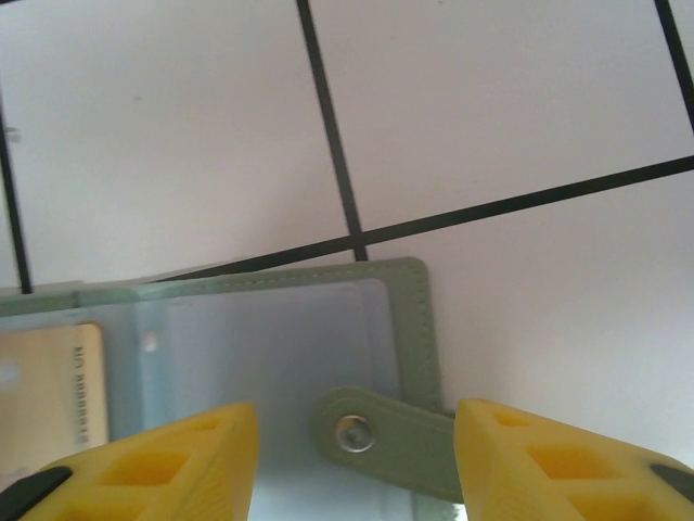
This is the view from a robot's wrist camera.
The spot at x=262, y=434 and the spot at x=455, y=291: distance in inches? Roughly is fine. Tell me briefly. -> My estimate is 3 inches.
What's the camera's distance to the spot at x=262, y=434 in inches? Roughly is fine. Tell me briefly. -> Looks like 5 inches.
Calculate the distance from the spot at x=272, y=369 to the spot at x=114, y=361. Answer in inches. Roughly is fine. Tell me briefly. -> Around 2 inches, point to point.
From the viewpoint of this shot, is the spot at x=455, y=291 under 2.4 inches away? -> nope
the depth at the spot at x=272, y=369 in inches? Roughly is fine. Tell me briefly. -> The spot at x=272, y=369 sits about 5 inches away.
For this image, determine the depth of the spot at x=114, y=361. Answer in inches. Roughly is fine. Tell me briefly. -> 5 inches, roughly.
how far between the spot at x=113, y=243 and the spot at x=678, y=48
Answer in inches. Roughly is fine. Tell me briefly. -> Just about 7 inches.
